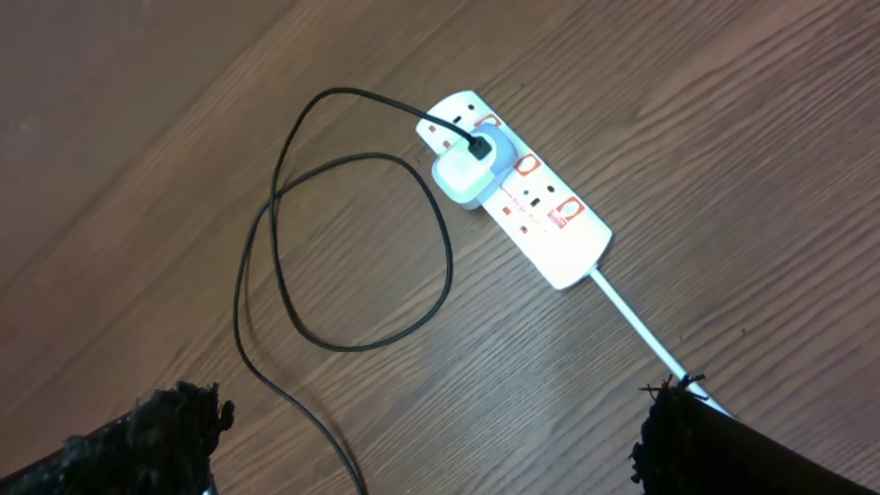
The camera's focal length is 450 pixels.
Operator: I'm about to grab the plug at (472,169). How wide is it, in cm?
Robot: 6.6 centimetres
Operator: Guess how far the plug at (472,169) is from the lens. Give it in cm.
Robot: 36.4 centimetres
